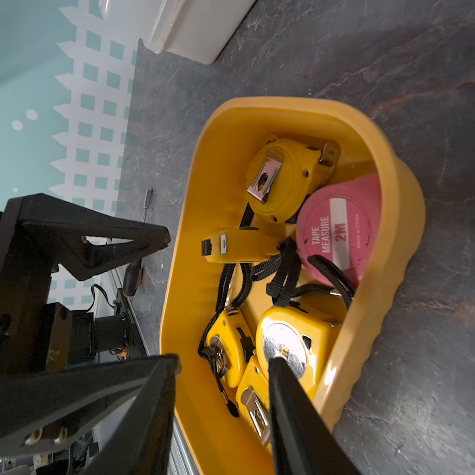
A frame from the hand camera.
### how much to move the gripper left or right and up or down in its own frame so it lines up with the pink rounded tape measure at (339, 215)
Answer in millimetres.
In the end effector's frame, pointing the fingers straight at the pink rounded tape measure at (339, 215) calls for a shift of 70 millimetres right and 25 millimetres up.

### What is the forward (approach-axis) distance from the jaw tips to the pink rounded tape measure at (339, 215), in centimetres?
The remaining forward travel before the fingers are even with the pink rounded tape measure at (339, 215) is 8.2 centimetres.

